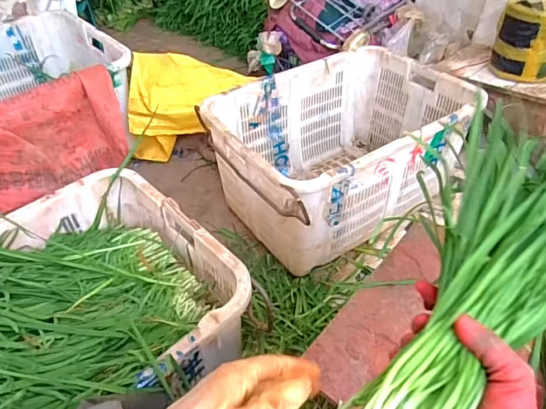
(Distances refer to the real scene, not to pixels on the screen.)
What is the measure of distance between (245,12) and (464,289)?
192.2 cm

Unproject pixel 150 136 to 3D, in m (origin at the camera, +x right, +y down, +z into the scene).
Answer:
(-0.415, -0.231, 1.470)

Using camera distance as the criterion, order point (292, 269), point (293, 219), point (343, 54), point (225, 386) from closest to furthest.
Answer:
point (225, 386) < point (293, 219) < point (292, 269) < point (343, 54)

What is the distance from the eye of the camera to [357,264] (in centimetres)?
118.9

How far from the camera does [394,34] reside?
1.768 m

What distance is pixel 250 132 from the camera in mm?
1338

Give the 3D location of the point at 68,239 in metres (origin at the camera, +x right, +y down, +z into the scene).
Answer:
(-0.434, 0.074, 0.918)

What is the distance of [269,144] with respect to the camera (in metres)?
1.397

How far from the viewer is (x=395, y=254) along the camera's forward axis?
29.32 inches

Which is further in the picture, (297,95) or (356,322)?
(297,95)

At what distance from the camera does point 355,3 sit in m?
1.782

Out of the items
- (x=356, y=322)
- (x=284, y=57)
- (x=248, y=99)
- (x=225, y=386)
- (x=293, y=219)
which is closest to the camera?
(x=225, y=386)

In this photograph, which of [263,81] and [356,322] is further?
[263,81]

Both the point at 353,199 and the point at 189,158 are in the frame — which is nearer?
the point at 353,199

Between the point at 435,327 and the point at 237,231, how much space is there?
3.324 feet

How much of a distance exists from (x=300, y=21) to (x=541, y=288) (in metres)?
1.556

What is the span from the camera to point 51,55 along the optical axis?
154.8 centimetres

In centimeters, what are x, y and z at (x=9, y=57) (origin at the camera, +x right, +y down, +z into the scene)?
(-86.9, -48.6, 142.5)

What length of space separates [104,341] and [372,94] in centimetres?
124.0

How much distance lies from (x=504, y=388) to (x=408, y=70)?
4.103ft

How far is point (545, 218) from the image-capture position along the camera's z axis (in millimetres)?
392

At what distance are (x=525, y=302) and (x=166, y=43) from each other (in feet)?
7.054

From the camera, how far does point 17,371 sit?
1.913ft
